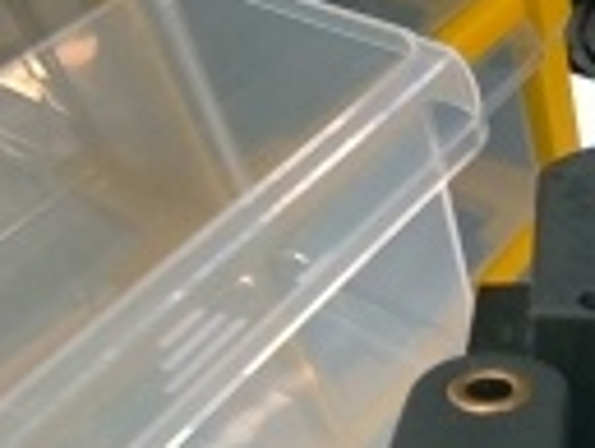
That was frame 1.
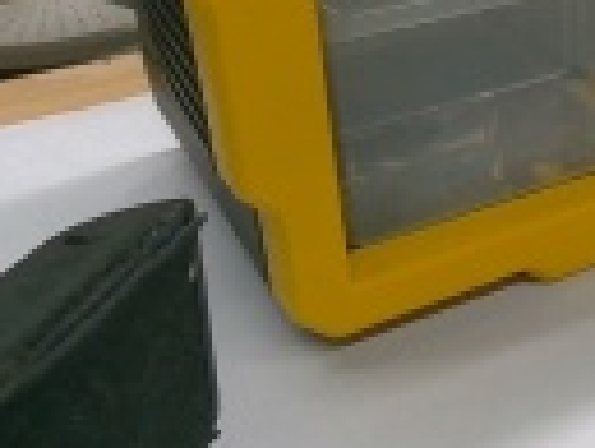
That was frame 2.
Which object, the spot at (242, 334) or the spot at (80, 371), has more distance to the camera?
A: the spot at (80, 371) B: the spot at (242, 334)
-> B: the spot at (242, 334)
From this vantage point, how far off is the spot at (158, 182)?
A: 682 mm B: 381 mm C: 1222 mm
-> B: 381 mm
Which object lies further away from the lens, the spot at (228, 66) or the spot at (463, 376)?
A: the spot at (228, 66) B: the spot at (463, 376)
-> B: the spot at (463, 376)
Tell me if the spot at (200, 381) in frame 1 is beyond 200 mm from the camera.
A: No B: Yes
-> A: No
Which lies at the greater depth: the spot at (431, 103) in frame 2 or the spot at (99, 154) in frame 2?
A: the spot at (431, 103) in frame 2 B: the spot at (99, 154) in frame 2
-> B: the spot at (99, 154) in frame 2
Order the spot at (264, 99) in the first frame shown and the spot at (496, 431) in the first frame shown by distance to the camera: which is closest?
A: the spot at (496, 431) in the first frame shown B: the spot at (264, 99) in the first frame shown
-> A: the spot at (496, 431) in the first frame shown
